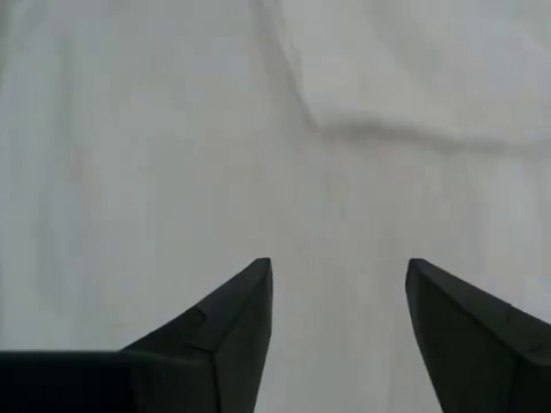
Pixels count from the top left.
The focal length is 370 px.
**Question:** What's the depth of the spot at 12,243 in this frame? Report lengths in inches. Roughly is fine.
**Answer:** 9 in

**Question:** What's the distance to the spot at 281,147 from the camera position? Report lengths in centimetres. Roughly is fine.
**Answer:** 20 cm

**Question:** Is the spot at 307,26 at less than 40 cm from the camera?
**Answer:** yes

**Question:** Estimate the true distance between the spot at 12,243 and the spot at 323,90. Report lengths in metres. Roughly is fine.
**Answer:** 0.20 m

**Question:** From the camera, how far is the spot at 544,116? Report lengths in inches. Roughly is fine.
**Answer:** 7 in

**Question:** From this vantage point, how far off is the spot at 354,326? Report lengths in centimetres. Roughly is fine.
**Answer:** 18 cm

